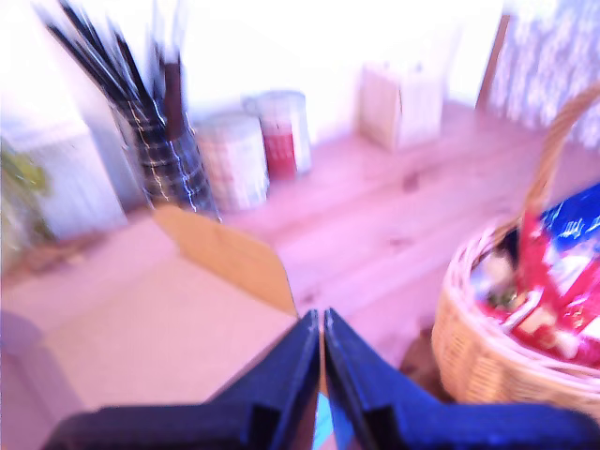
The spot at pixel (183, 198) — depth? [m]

Somewhere near 0.609 m.

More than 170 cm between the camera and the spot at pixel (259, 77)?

No

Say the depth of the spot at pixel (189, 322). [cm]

Maybe 39.2 cm.

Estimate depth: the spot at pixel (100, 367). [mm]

That's 362 mm.

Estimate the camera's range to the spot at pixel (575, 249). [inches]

Close to 14.2 in.

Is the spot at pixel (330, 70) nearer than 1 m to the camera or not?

Yes

